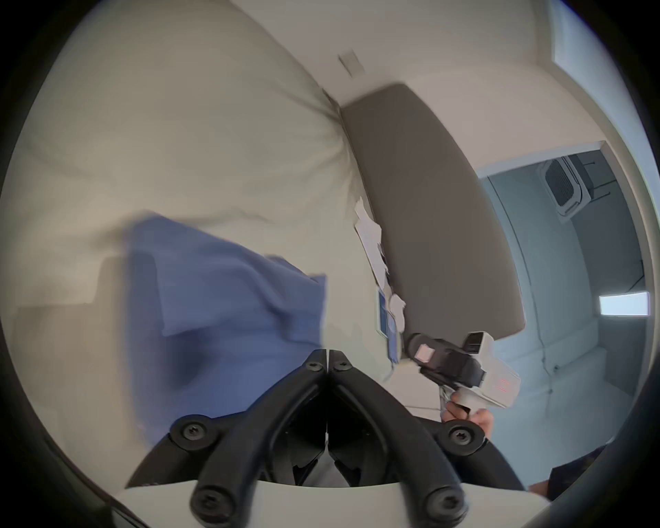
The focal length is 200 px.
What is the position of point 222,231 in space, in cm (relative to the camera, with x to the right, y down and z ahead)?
(-11.8, -3.7, 19.2)

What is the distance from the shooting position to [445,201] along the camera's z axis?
0.657 m

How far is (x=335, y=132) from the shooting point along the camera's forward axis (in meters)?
0.806

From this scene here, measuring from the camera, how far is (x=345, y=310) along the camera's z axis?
14.89 inches

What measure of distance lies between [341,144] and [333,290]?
0.771 meters

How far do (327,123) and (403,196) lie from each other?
0.478 metres

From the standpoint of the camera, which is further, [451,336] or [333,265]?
[451,336]

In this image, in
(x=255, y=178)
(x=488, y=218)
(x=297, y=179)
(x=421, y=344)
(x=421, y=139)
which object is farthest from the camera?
(x=421, y=139)

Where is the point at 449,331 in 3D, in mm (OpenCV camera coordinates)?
(423, 236, 588)

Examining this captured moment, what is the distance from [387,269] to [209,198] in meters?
0.679

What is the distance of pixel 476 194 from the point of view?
0.591 meters

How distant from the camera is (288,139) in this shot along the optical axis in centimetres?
37.9

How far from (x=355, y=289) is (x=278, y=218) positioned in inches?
9.74

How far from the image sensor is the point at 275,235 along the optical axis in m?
0.267

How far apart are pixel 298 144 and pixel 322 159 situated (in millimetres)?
124

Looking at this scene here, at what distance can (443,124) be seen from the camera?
2.440 feet

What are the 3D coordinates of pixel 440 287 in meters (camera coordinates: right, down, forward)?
(0.399, 0.080, 0.633)

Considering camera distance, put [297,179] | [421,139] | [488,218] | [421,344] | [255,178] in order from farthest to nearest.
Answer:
[421,139], [488,218], [297,179], [255,178], [421,344]

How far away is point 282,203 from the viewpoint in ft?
0.990

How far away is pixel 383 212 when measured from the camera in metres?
0.798

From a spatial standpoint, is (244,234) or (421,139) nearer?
(244,234)

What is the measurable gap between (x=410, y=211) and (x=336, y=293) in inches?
21.76

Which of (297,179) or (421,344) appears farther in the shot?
(297,179)
